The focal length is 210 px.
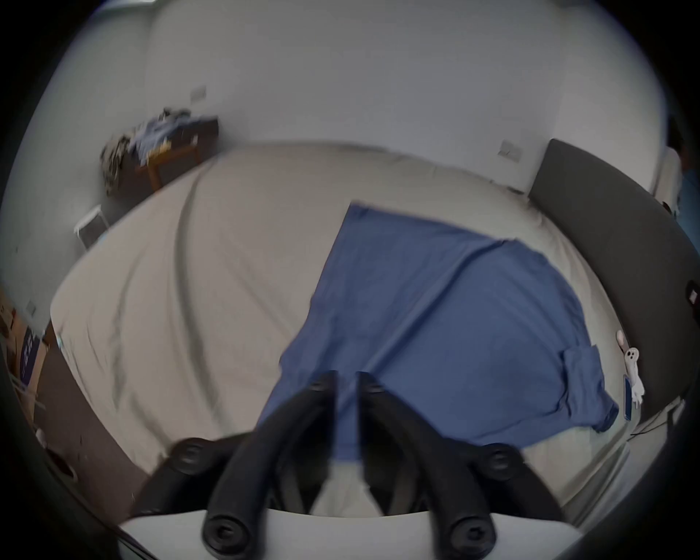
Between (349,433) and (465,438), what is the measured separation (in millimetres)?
139

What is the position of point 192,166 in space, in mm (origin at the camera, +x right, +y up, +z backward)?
(-984, 714, -919)

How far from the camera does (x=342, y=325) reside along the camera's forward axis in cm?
26.8

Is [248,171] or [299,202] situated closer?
[299,202]

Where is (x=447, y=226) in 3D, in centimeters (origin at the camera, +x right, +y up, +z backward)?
(25.1, 14.3, -49.1)

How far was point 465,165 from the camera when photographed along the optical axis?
104.6 cm

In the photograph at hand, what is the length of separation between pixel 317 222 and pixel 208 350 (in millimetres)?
325

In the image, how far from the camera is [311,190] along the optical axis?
0.560 metres

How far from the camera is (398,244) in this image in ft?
1.337

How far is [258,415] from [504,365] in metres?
0.335

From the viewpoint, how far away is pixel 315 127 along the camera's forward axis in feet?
3.426

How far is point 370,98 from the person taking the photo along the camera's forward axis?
87.4 cm

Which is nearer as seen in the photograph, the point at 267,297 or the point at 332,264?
the point at 267,297

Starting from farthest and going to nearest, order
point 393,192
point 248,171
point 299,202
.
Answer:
point 248,171
point 393,192
point 299,202

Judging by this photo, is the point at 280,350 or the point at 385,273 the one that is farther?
the point at 385,273

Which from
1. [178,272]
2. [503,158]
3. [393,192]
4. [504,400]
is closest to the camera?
[504,400]

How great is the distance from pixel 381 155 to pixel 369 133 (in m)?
0.239

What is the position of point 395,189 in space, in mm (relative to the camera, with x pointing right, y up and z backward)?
(146, 295, -619)

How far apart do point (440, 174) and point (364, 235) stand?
0.750 m

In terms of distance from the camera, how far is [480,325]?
0.286 metres

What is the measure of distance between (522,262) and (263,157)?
3.648 ft

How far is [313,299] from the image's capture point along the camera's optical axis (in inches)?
11.49

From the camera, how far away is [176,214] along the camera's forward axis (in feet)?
1.409
